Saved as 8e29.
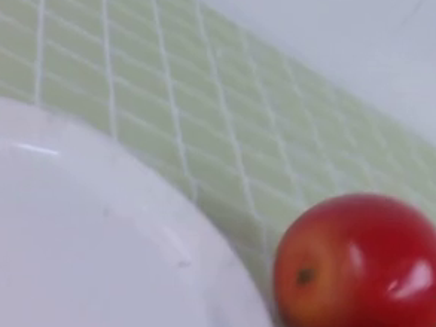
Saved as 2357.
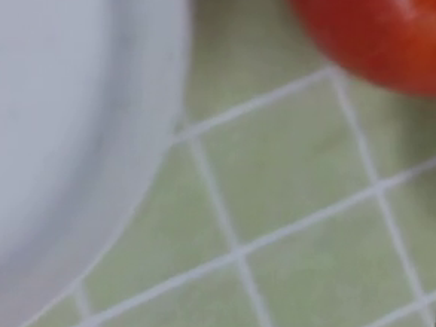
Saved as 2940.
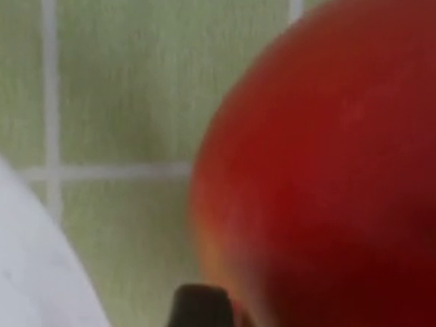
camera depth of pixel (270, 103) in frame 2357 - 266 millimetres
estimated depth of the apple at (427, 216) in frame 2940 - 107 millimetres
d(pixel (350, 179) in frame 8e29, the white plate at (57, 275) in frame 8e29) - 346 millimetres
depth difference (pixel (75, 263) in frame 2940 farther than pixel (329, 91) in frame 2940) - 29 millimetres
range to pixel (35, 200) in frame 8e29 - 383 millimetres
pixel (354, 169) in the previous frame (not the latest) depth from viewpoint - 273 millimetres
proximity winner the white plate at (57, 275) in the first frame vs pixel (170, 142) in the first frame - the white plate at (57, 275) in the first frame
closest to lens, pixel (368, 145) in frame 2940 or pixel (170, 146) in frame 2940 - pixel (368, 145) in frame 2940
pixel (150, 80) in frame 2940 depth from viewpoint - 168 millimetres
